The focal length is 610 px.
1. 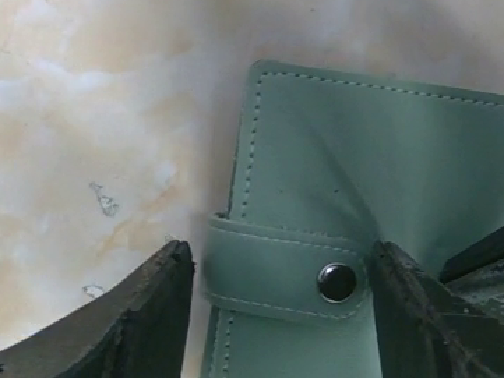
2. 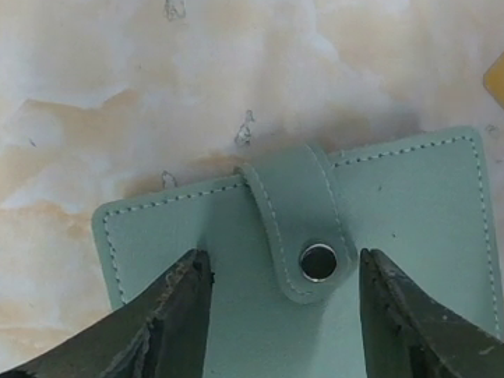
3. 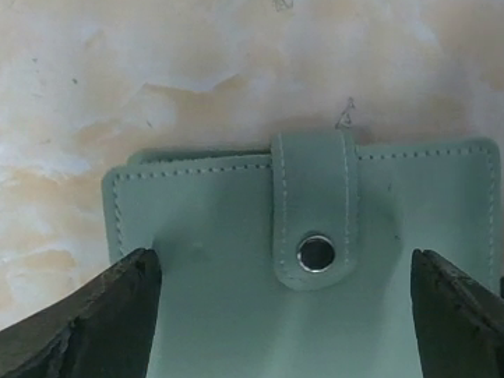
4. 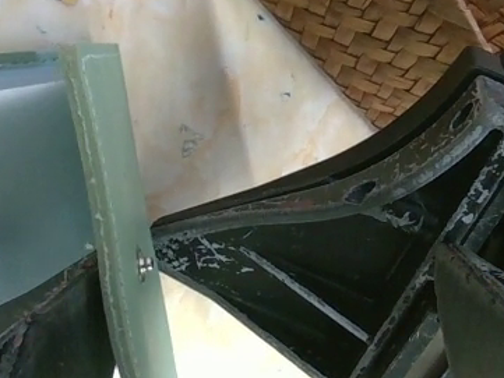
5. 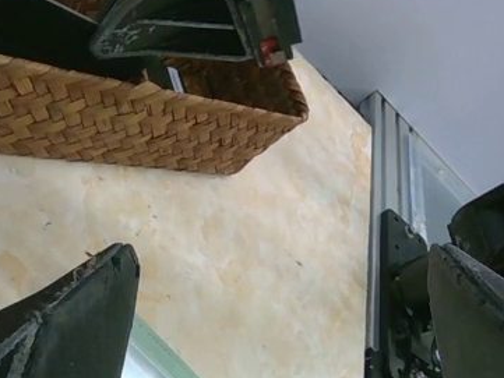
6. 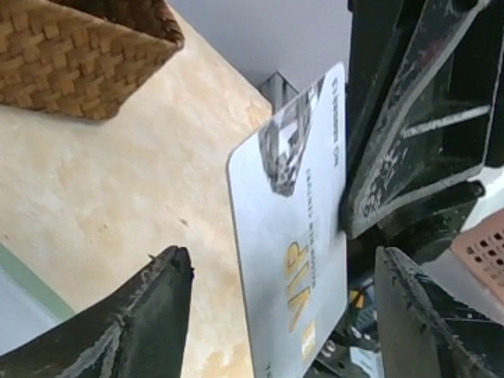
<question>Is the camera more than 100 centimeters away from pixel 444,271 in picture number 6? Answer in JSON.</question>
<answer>{"result": false}</answer>
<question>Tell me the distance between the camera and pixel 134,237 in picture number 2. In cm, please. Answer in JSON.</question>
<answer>{"result_cm": 15.2}</answer>
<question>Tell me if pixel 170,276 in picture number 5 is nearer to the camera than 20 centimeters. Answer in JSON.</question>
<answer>{"result": false}</answer>
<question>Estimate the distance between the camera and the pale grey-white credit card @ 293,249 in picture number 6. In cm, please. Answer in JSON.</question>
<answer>{"result_cm": 15.2}</answer>
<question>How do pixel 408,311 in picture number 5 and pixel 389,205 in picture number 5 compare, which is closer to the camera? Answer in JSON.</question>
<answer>{"result": "pixel 408,311 in picture number 5"}</answer>
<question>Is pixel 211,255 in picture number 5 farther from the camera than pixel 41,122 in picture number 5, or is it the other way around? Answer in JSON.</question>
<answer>{"result": "pixel 211,255 in picture number 5"}</answer>
